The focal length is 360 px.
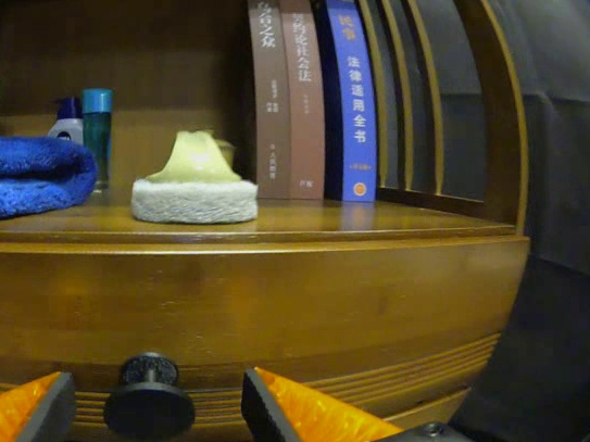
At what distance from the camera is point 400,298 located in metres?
0.193

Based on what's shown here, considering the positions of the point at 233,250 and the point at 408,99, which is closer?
the point at 233,250

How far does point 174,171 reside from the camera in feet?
0.611

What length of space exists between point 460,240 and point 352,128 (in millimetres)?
201

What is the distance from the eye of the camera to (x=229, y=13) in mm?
468

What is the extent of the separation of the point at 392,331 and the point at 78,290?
0.170 meters

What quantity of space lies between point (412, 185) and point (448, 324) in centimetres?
20.6

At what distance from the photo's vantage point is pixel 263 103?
346mm

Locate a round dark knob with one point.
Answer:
(149,399)

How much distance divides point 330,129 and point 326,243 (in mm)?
238

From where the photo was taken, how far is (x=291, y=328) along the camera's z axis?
170 mm

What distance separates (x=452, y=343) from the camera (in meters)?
0.220

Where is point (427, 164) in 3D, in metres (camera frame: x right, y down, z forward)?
(0.142, -0.064, 0.349)

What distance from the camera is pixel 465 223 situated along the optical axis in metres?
0.251

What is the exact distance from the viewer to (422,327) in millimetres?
204

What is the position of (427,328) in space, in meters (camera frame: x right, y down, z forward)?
(0.089, 0.073, 0.206)

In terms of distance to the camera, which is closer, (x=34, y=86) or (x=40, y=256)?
(x=40, y=256)

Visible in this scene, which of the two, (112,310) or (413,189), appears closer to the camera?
(112,310)
